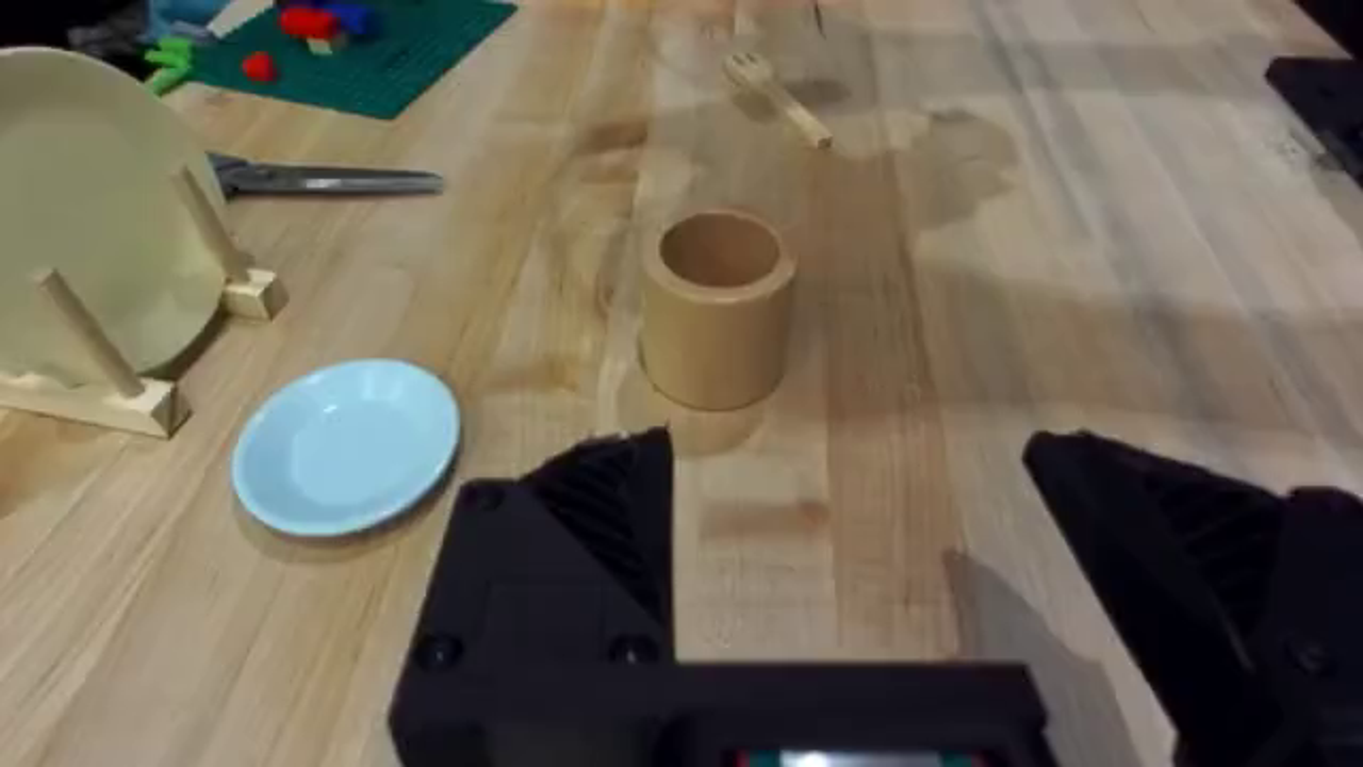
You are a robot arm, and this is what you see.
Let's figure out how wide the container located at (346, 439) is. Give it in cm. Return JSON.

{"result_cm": 7.8}

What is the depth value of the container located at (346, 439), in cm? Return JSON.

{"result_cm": 28.7}

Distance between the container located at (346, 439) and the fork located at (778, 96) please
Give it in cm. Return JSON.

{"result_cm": 31.6}

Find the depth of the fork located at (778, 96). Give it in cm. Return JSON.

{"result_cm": 45.9}

